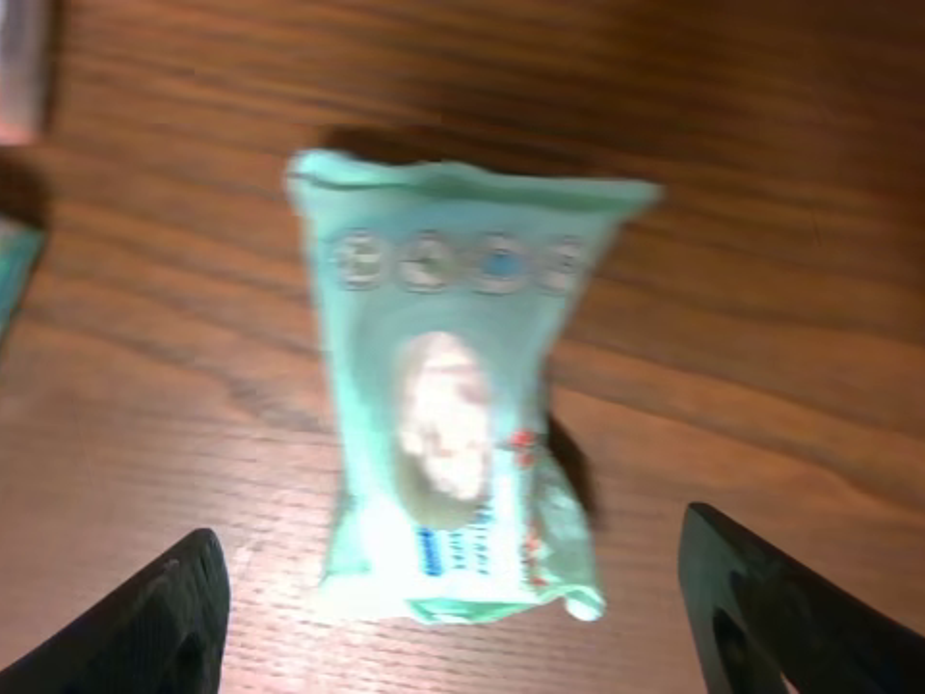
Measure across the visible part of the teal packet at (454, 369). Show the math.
Real span ≈ 11.8 cm
Edges: (430, 621), (475, 168)
Span in pixels = √((475 - 430)² + (621 - 168)²) = 455 px
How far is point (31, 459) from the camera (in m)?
0.18
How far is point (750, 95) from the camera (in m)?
0.17
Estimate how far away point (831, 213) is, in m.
0.17
